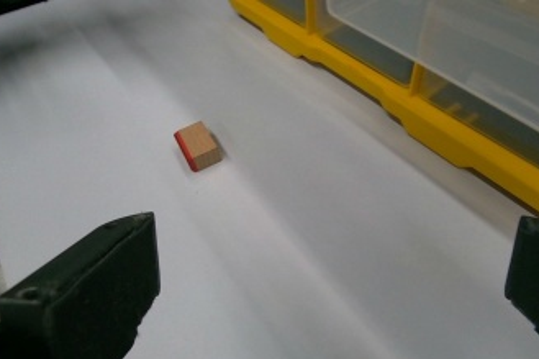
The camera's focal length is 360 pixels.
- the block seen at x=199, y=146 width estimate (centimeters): 2.7
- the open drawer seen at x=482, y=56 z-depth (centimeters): 20.1
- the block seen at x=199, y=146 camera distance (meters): 0.267
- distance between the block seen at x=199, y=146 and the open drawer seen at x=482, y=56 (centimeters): 19.5
